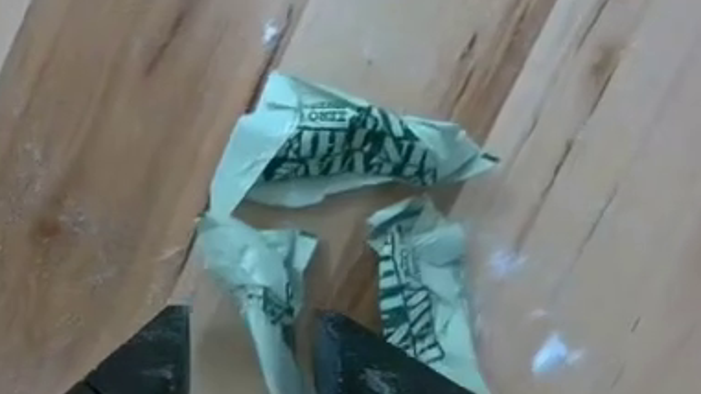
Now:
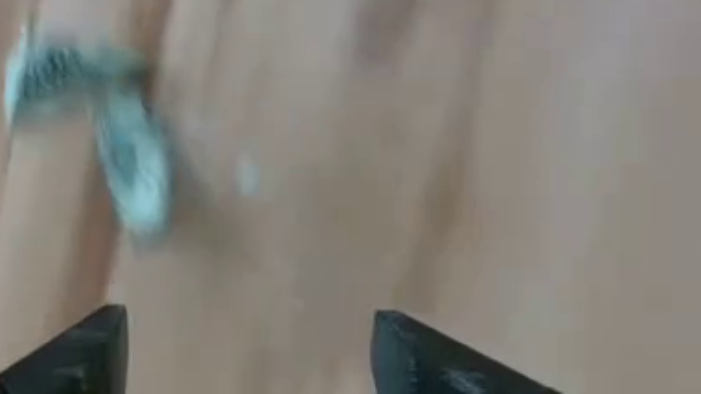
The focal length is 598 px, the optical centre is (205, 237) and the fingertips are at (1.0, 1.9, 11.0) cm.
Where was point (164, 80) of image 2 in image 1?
[483, 187]
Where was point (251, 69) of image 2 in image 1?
[602, 200]
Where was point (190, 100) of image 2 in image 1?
[509, 222]
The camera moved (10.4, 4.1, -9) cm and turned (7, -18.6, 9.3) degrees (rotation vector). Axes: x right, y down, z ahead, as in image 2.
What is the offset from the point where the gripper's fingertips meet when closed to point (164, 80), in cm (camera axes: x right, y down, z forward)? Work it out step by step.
Same point in image 1: (483, 187)
Lens distortion: small
With the camera's turn undone = (483, 187) rotated by (-7, 18.6, -9.3) degrees = (758, 184)
Disparity in x = 758 - 164 = 594 px
Pixels from centre = 758 - 205 = 553 px
Depth = (focal length · move right - pixels from centre · move ahead) / disparity = (598 · 10.4 - 553 · (-9)) / 594 = (6219.2 - (-4977)) / 594 = 11196.2 / 594 = 18.8 cm
Right of the camera = (x - centre x) · depth / focal length = (164 - 205) · 18.8 / 598 = -1.3 cm
Down from the camera = (y - centre y) · depth / focal length = (80 - 237) · 18.8 / 598 = -4.9 cm
Offset = (right, down, depth) - fingertips = (-1.3, -4.9, 18.8) - (1.0, 1.9, 11.0) = (-2.3, -6.8, 7.8) cm
Between the fingers? no
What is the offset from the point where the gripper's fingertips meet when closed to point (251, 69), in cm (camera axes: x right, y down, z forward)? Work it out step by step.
Same point in image 1: (602, 200)
Lens distortion: small
With the camera's turn undone = (602, 200) rotated by (-7, 18.6, -9.3) degrees = (958, 168)
Disparity in x = 958 - 251 = 707 px
Pixels from centre = 958 - 205 = 753 px
Depth = (focal length · move right - pixels from centre · move ahead) / disparity = (598 · 10.4 - 753 · (-9)) / 707 = (6219.2 - (-6777)) / 707 = 12996.2 / 707 = 18.4 cm
Right of the camera = (x - centre x) · depth / focal length = (251 - 205) · 18.4 / 598 = 1.4 cm
Down from the camera = (y - centre y) · depth / focal length = (69 - 237) · 18.4 / 598 = -5.2 cm
Offset = (right, down, depth) - fingertips = (1.4, -5.2, 18.4) - (1.0, 1.9, 11.0) = (0.4, -7.1, 7.4) cm
Between the fingers? no
